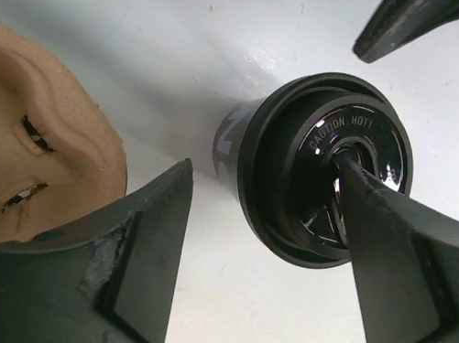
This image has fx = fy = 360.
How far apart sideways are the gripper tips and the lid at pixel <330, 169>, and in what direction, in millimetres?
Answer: 27 millimetres to the right
